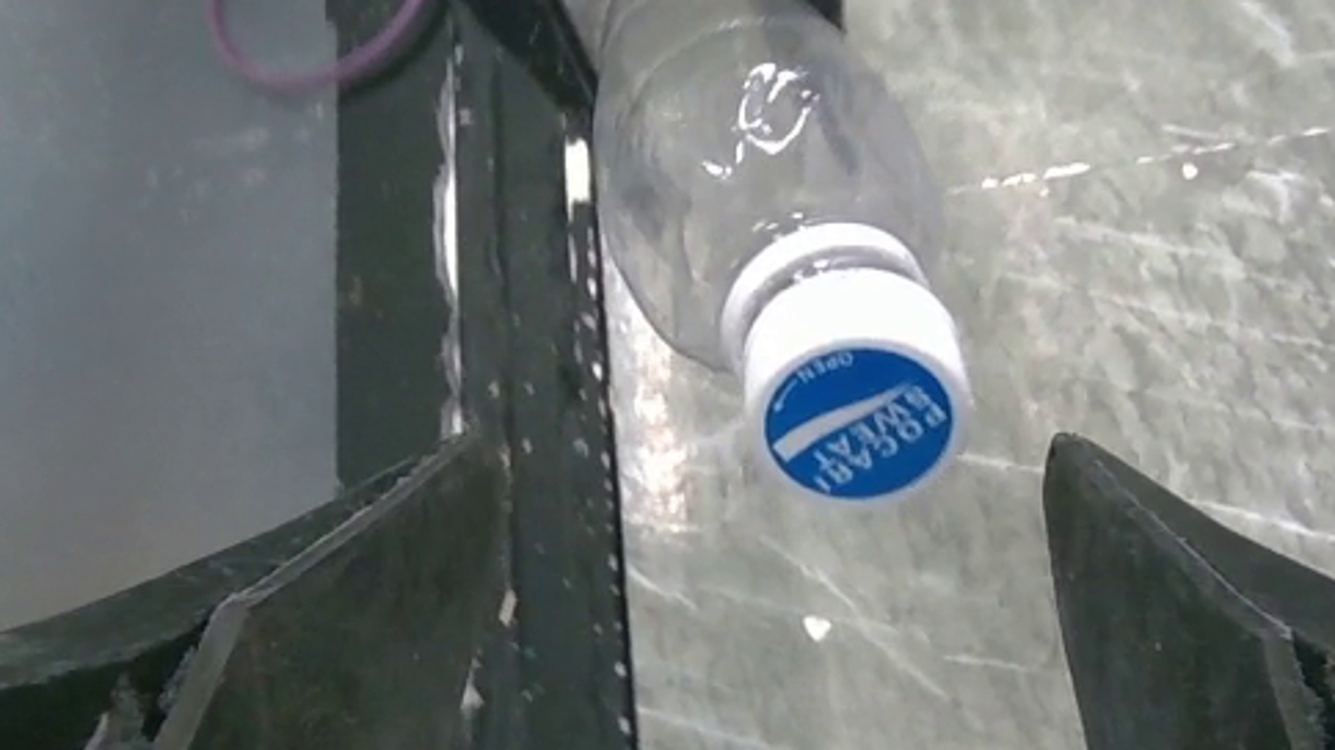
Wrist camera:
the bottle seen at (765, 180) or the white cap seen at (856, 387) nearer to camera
That's the white cap.
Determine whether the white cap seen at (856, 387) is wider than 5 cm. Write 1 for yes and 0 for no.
0
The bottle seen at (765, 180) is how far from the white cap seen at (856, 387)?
Approximately 0.044 m.
